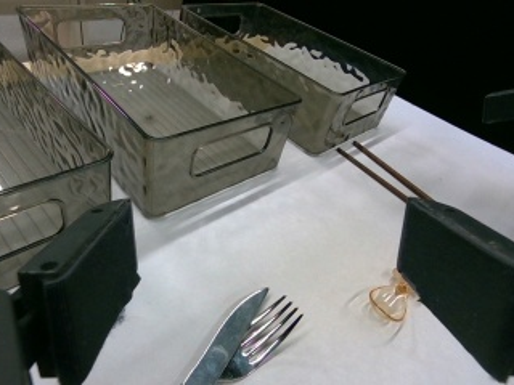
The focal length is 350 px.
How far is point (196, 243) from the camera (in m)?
0.26
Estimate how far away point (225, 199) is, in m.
0.30
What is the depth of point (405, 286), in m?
0.27
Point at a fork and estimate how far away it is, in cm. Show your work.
Pixel: (256, 348)
Edge pixels: (245, 333), (270, 353)
Apparent size = sqrt((270 - 245)^2 + (353 - 333)^2) = 32 px
Real size ≈ 1.9 cm
Distance = focal length * real size / apparent size = 350 * 1.9 / 32 = 20.8 cm
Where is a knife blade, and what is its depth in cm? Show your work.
Pixel: (209, 368)
Edge pixels: (217, 330), (238, 344)
Apparent size = sqrt((238 - 217)^2 + (344 - 330)^2) = 25 px
Real size ≈ 1.5 cm
Distance = focal length * real size / apparent size = 350 * 1.5 / 25 = 21.0 cm
